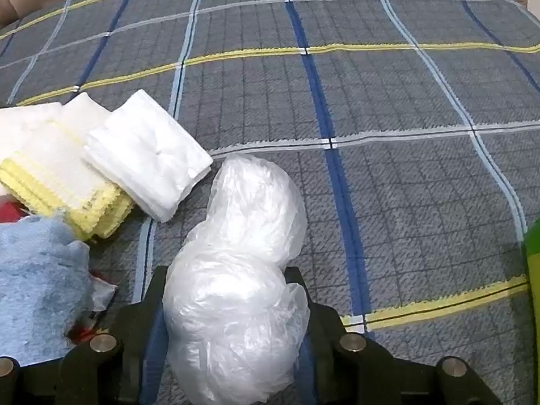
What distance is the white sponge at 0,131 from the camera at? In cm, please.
About 18.9 cm from the camera.
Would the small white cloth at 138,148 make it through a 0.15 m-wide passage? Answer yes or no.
Yes.
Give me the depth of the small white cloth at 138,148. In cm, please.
Depth: 17.6 cm.
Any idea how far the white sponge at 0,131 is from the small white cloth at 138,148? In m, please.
Roughly 0.102 m in a straight line.
